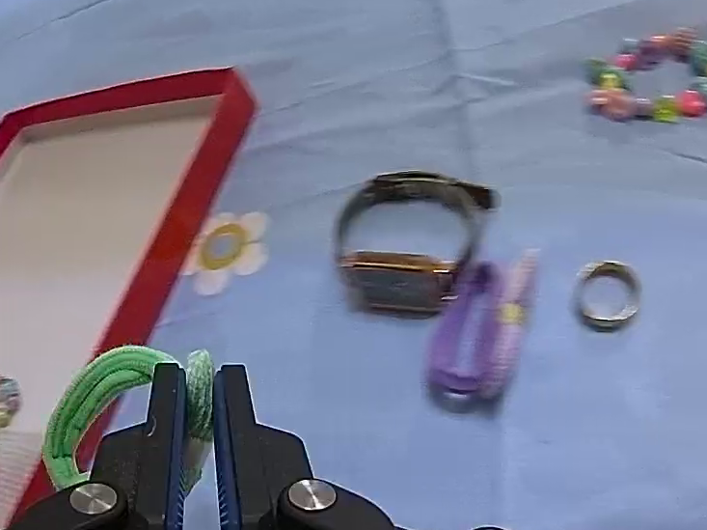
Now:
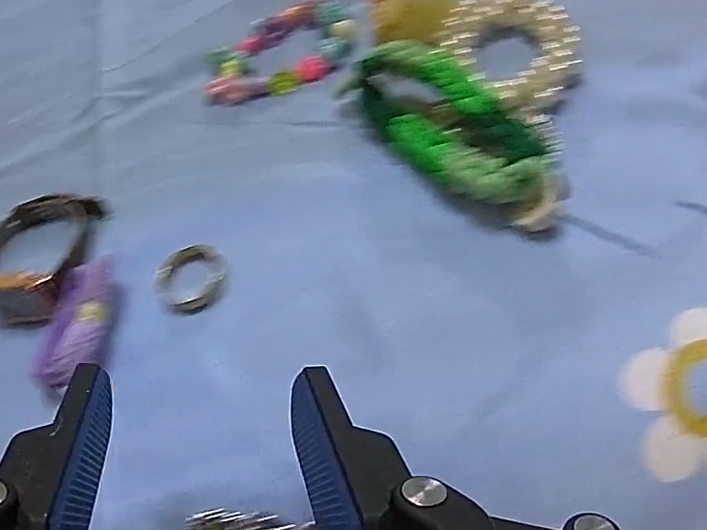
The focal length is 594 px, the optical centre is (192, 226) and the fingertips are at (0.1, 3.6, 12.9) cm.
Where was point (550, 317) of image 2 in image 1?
out of view
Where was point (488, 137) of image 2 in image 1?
out of view
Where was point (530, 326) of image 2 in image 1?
out of view
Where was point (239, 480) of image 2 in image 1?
[653, 508]
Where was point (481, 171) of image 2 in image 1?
out of view
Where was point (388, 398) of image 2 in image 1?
out of view
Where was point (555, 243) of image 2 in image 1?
out of view
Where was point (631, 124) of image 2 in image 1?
out of view
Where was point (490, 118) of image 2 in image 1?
out of view
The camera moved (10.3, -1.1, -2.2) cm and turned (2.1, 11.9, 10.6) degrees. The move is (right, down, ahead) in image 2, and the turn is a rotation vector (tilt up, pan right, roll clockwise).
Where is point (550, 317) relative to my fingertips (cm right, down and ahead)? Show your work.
In image 1: out of view, so can't triangulate
Depth ≈ 13.8 cm
Right of the camera ≈ 9.7 cm
Down from the camera ≈ 2.5 cm
Offset = (right, down, depth) - fingertips = (9.7, 2.5, 13.8) - (0.1, 3.6, 12.9) = (9.6, -1.1, 0.9) cm
Would the fingertips close on that exact spot? no
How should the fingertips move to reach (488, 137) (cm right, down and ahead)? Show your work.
In image 1: out of view, so can't triangulate
Depth ≈ 16.4 cm
Right of the camera ≈ 9.1 cm
Down from the camera ≈ -2.7 cm
Offset = (right, down, depth) - fingertips = (9.1, -2.7, 16.4) - (0.1, 3.6, 12.9) = (9.0, -6.3, 3.5) cm
Would the fingertips close on that exact spot? no
